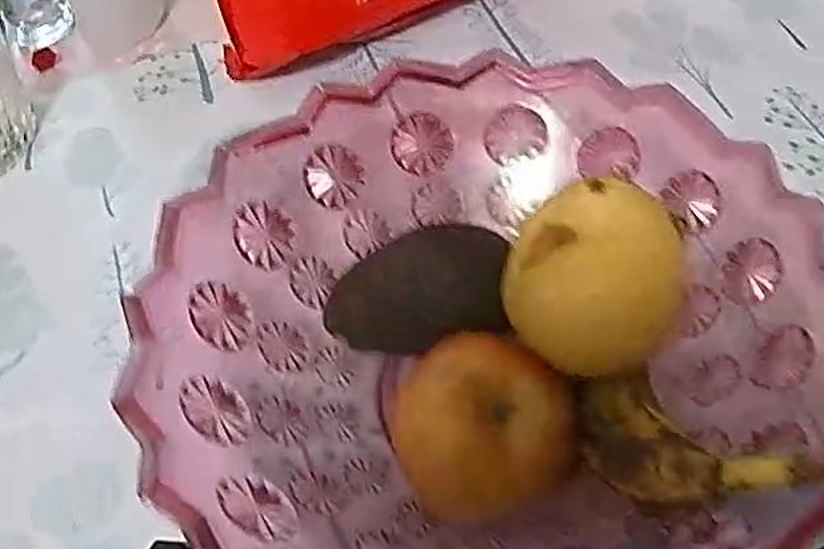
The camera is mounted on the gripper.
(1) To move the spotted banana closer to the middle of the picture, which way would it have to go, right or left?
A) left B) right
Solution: A)
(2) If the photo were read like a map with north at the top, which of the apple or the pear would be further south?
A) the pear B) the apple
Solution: B)
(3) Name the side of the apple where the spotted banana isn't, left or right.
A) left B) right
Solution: A)
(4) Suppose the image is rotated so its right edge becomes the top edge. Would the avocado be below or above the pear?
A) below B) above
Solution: A)
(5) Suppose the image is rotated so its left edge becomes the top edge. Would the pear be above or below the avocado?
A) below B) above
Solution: A)
